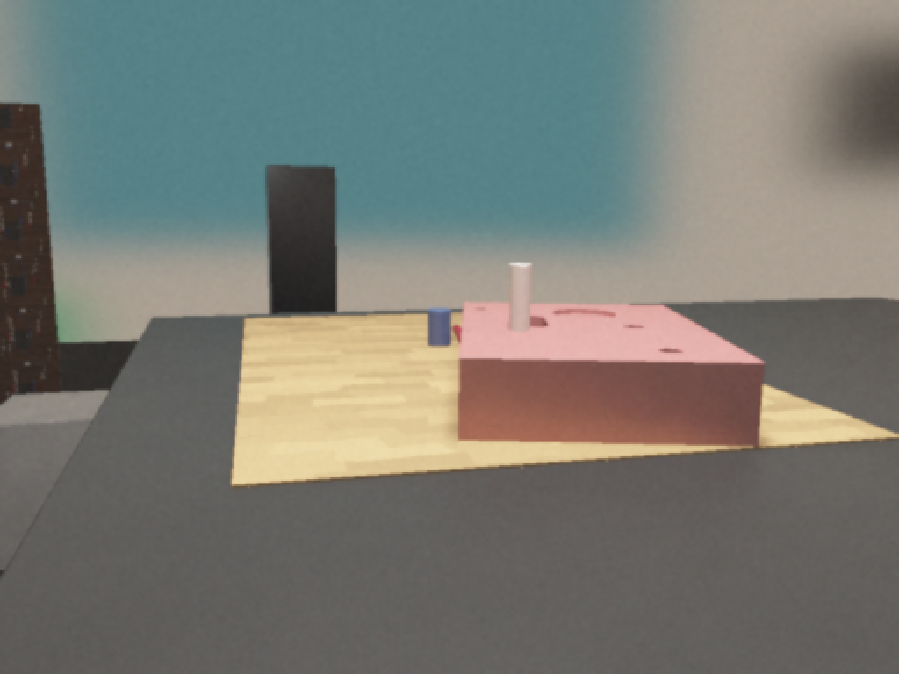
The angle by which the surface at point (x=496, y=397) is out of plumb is 0°.
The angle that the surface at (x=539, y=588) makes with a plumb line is 90°.
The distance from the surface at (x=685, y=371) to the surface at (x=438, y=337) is 11 inches.
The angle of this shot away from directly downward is 80°.
